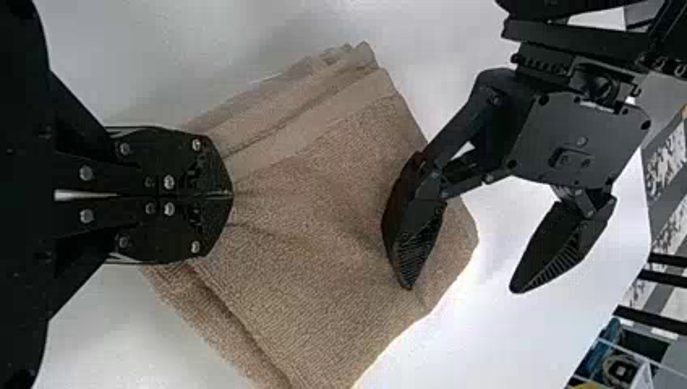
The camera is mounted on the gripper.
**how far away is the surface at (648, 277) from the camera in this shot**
187.6 cm

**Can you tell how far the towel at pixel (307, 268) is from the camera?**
21.4 cm

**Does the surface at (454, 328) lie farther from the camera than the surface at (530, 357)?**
no

